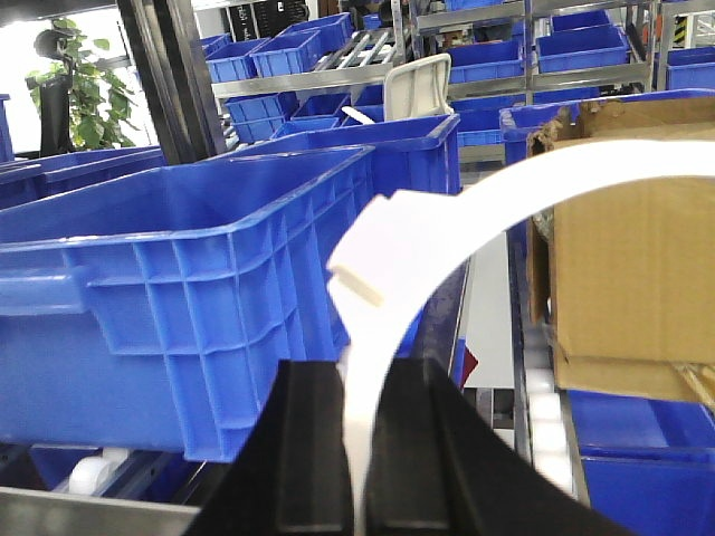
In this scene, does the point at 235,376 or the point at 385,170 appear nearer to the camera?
the point at 235,376

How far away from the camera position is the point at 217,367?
35.5cm

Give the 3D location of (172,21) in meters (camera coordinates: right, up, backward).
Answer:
(-0.320, 0.401, -0.951)

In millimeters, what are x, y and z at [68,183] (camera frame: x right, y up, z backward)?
(-462, 111, -881)

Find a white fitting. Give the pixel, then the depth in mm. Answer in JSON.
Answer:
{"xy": [370, 264], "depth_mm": 101}

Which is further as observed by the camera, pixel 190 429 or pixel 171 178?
pixel 171 178

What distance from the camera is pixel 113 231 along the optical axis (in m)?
0.664

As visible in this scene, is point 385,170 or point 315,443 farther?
point 385,170

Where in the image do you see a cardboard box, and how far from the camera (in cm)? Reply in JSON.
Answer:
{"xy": [637, 257], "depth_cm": 36.7}

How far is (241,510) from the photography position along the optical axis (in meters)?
0.071

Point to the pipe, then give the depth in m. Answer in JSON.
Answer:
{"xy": [491, 195], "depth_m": 0.097}

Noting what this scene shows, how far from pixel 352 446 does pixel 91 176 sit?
963mm

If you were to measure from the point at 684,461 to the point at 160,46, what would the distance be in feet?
3.567

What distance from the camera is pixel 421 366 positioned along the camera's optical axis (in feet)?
0.356

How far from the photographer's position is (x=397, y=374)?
0.351 feet

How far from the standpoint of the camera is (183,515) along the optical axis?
309mm

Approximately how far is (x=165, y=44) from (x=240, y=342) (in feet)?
2.632

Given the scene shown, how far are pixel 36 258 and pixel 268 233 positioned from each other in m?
0.147

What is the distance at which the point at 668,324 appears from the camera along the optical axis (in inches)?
14.64

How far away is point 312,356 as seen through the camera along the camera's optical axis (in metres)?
0.452
